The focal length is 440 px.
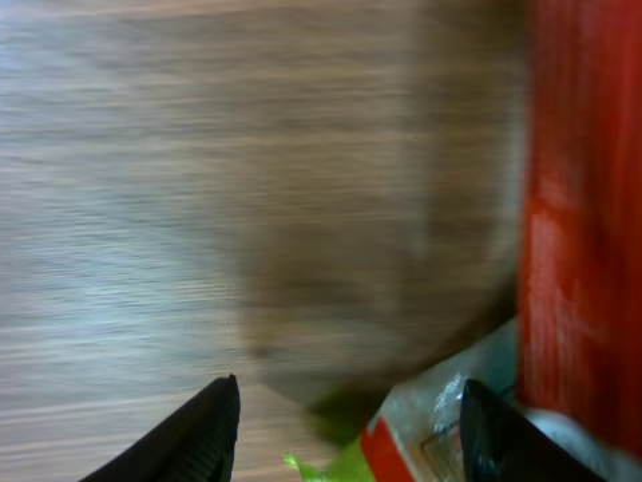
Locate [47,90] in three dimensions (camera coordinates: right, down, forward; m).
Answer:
(-0.046, -0.025, 0.075)

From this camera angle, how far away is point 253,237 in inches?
3.57

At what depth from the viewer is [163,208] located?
0.09 meters

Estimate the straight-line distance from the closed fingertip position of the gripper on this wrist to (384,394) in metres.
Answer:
0.03

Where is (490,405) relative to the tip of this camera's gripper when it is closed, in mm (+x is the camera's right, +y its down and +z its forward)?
(25, -5, -18)

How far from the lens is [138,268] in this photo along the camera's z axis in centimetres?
9.3

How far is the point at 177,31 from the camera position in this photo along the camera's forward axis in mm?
71

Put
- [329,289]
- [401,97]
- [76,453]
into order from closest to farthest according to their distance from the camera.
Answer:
[401,97]
[329,289]
[76,453]

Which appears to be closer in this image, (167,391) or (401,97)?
(401,97)

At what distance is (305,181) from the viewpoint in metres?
0.09

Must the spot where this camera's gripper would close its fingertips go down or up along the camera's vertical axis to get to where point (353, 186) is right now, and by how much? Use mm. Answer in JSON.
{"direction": "up", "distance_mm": 45}

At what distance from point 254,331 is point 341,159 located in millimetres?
46

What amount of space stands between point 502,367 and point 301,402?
2.07 inches

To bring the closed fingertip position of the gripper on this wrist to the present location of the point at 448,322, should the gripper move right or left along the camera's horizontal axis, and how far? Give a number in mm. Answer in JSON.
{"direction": "right", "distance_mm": 25}

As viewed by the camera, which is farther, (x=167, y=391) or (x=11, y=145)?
(x=167, y=391)

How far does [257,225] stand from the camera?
89 millimetres

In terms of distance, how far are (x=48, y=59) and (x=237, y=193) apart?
37 mm

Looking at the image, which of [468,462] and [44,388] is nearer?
[468,462]

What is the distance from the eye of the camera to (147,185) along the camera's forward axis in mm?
84

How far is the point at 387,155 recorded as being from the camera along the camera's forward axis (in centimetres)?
8.3

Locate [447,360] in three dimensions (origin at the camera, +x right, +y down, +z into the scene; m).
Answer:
(0.033, 0.031, 0.110)

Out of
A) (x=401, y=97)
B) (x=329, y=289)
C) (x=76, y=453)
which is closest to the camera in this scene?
(x=401, y=97)

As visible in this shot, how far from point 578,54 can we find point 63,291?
0.11 metres

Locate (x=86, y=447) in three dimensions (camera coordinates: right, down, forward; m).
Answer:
(-0.063, 0.055, 0.120)

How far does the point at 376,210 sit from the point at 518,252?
0.04m

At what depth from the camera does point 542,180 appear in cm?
8.4

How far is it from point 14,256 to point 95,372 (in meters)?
0.03
